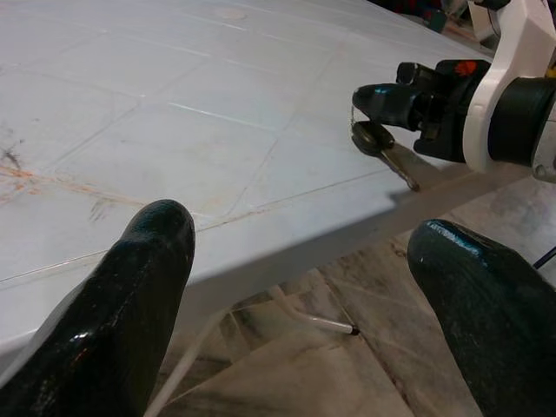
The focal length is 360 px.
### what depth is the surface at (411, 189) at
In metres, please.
Close to 0.264 metres.

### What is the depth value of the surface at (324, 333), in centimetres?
Somewhere near 93.5 centimetres.

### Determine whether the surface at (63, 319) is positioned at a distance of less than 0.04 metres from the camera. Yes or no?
no

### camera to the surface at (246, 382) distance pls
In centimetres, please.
I'd say 83.0 centimetres.

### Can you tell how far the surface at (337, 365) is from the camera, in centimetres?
Looks like 88.8 centimetres.

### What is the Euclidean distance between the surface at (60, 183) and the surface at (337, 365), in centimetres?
Roughly 84.1 centimetres.

